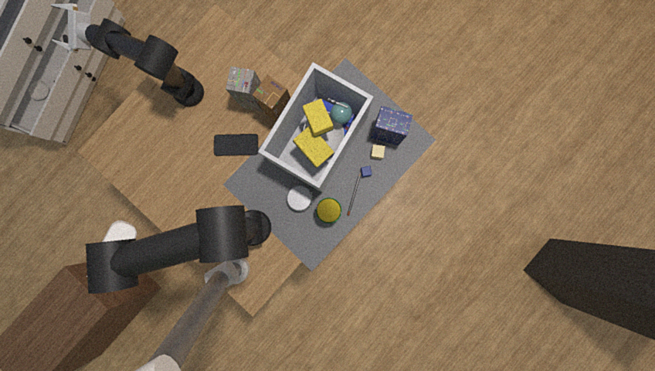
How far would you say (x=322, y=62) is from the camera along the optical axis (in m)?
2.124

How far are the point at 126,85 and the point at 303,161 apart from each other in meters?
1.496

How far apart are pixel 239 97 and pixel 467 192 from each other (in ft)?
4.639

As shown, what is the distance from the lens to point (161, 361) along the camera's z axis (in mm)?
562

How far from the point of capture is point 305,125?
114.3 cm

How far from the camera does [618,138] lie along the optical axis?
2.039 meters

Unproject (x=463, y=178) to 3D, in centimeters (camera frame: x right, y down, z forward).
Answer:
(75.1, -4.1, 204.7)

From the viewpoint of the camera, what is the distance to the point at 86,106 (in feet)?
7.037

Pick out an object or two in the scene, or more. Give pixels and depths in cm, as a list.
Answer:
- ball (341, 114): 111.3 cm
- box (243, 87): 108.4 cm
- block (378, 151): 121.3 cm
- jar (328, 210): 113.6 cm

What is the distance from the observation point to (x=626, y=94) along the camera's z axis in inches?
80.99

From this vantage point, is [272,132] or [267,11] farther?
[267,11]

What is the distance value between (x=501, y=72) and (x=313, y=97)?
1.383 meters

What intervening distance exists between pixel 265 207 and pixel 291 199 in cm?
10.3

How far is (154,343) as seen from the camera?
2025mm

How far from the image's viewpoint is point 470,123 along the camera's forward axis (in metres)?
2.070

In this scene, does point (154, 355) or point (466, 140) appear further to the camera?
point (466, 140)

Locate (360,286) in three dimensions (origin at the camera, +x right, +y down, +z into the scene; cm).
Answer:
(17.9, 55.0, 201.7)

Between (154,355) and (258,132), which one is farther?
(258,132)
